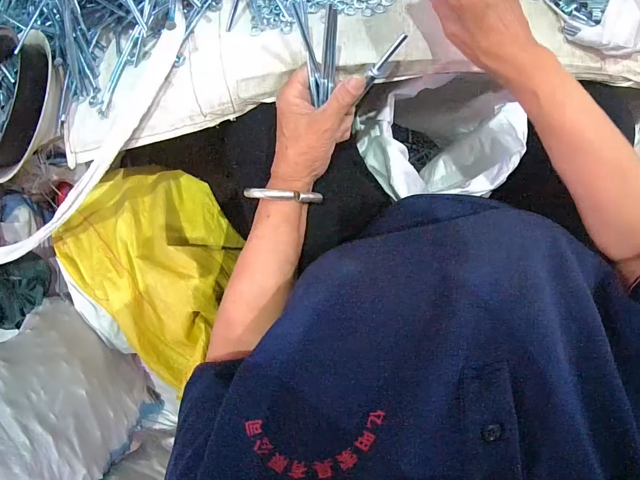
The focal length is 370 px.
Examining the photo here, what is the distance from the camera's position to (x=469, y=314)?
223 millimetres

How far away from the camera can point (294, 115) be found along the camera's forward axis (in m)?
0.333

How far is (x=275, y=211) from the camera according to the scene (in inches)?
13.91

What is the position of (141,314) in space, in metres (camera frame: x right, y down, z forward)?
(-0.260, 0.104, 0.474)

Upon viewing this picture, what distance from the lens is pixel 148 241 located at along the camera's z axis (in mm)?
482

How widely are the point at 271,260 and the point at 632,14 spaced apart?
1.603ft

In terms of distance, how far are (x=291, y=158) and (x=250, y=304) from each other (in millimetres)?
144

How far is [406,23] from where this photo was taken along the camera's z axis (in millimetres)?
331

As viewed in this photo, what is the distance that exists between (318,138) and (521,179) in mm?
302

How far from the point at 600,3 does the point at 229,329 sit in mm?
558

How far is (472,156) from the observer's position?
53.0 centimetres

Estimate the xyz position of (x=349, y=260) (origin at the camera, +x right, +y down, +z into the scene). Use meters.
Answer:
(0.024, 0.017, 0.308)

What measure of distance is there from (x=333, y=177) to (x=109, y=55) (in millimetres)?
337

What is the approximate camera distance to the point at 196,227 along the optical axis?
1.697ft

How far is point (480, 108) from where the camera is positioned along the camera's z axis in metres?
0.529

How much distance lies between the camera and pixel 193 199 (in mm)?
539

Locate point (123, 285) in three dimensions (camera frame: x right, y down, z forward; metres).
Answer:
(-0.285, 0.065, 0.468)
